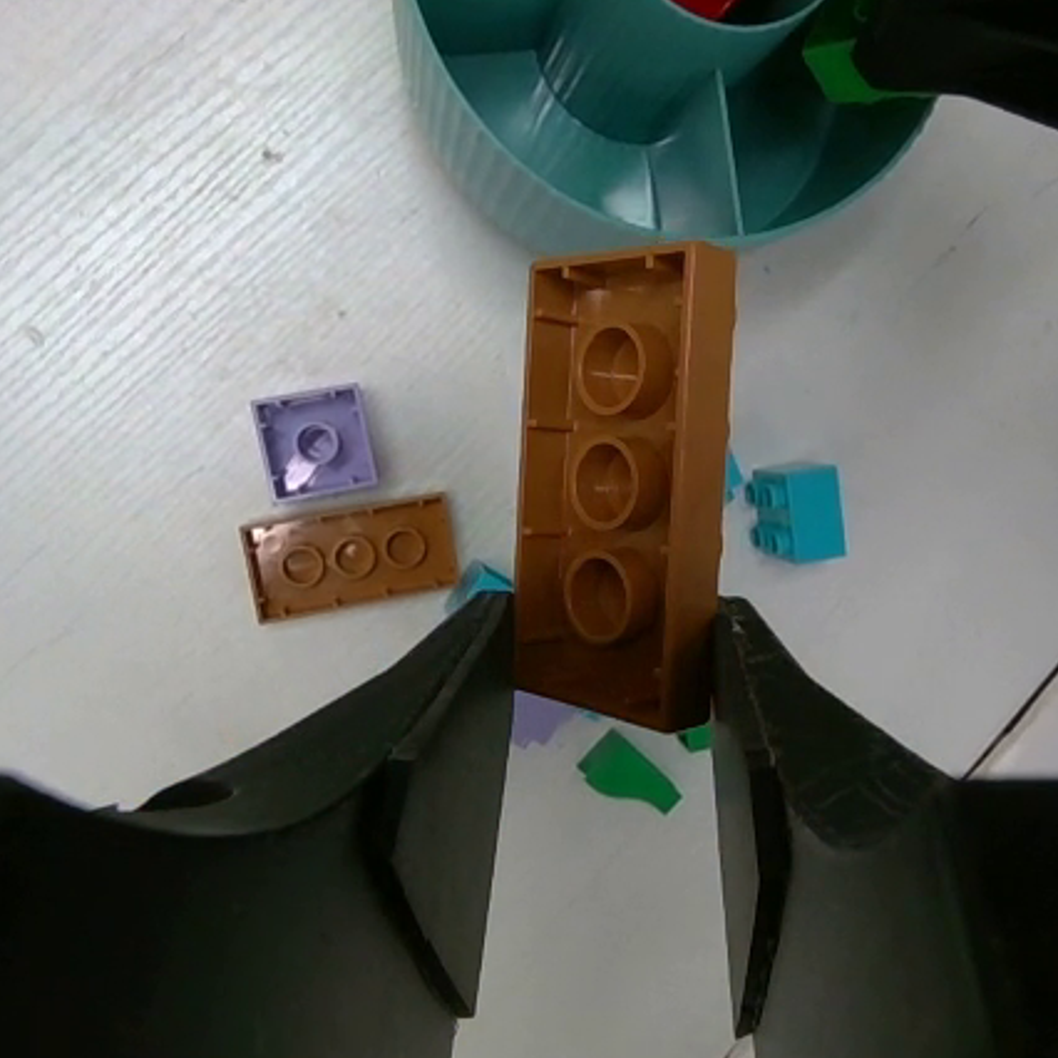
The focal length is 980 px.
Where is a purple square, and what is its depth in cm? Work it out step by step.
Pixel: (314, 443)
Edges: (262, 453), (367, 434)
Size in the image = √((367 − 262)² + (453 − 434)²) = 107 px
Real size ≈ 3.2 cm
Depth = focal length × real size ÷ size in the image = 980 × 3.2 ÷ 107 = 29.3 cm
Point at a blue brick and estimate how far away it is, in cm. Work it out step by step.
Pixel: (795, 500)
Edges: (790, 465), (800, 561)
Size in the image = √((800 − 790)² + (561 − 465)²) = 97 px
Real size ≈ 3.3 cm
Depth = focal length × real size ÷ size in the image = 980 × 3.3 ÷ 97 = 33.3 cm
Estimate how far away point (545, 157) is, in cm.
30.3
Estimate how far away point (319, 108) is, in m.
0.31
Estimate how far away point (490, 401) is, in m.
0.33
